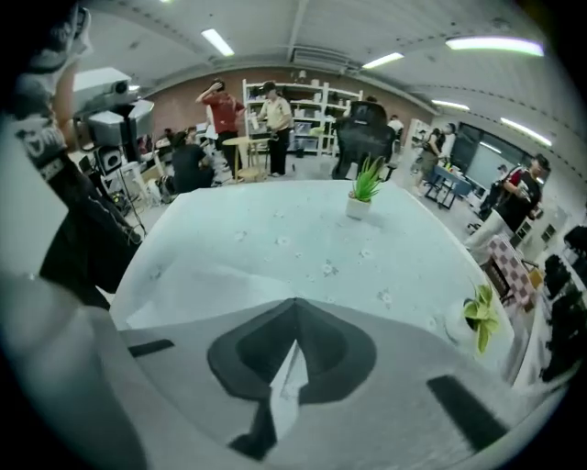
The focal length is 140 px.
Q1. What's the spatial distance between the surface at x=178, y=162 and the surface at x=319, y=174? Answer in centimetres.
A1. It comes to 237.3 cm.

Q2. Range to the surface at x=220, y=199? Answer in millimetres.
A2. Its depth is about 335 mm.

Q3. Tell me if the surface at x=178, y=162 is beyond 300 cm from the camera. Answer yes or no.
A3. no

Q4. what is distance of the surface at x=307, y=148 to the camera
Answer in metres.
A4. The camera is 3.615 m from the surface at x=307, y=148.

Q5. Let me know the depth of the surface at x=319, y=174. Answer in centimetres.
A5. I'd estimate 262.4 cm.

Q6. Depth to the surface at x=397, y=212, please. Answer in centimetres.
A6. It's 31.8 cm away.

